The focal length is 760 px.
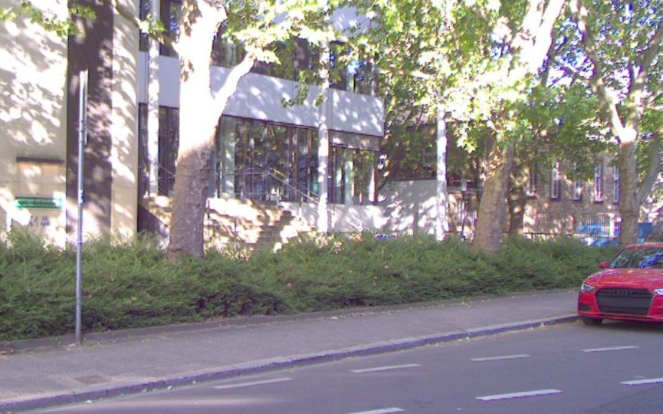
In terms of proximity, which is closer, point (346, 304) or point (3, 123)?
point (346, 304)

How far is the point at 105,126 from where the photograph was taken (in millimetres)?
18594

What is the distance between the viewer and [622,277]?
13.7m

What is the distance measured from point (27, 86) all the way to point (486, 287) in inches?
435

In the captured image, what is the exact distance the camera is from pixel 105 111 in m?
18.6

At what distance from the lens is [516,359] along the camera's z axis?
9.70m

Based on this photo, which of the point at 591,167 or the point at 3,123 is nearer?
the point at 3,123

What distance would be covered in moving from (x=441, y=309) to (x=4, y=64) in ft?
35.3

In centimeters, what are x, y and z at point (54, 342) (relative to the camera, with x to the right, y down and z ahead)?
(-332, 157, 872)

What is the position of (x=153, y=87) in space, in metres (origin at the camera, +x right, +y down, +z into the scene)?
(-4.99, -3.24, 20.95)

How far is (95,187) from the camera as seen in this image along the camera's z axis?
1838 centimetres

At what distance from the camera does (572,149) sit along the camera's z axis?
164ft

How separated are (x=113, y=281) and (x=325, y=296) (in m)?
4.07

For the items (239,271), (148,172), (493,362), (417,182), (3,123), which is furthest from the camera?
(417,182)

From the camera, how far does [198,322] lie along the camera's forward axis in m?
10.4

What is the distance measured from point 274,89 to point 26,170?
48.5 ft

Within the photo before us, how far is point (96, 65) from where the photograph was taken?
60.4 ft

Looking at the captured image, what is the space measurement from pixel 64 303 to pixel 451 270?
926 centimetres

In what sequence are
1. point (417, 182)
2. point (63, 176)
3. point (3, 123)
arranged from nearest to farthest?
point (3, 123), point (63, 176), point (417, 182)

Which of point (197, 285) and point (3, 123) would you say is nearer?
point (197, 285)

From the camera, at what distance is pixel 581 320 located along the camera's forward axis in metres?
14.6

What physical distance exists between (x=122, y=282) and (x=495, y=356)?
191 inches

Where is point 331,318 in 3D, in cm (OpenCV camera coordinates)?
(-3, 170, 1224)
